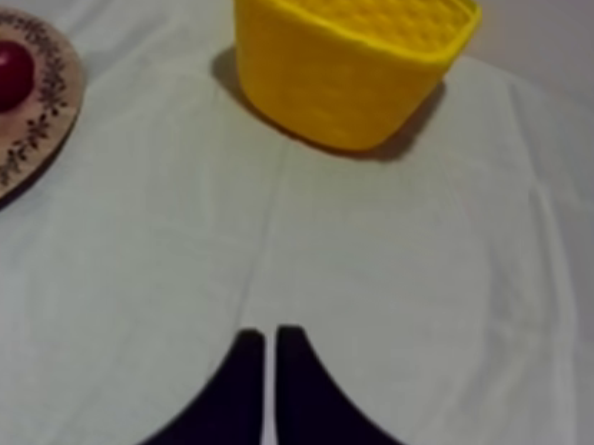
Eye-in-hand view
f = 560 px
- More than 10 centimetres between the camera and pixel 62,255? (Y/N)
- Y
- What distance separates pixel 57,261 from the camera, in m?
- About 0.30 metres from the camera.
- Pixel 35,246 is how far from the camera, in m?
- That's 0.30 metres.
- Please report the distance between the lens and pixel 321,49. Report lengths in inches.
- It's 14 inches away.
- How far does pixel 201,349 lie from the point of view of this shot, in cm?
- Roughly 29 centimetres.
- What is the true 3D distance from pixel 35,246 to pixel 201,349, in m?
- Close to 0.12 metres.
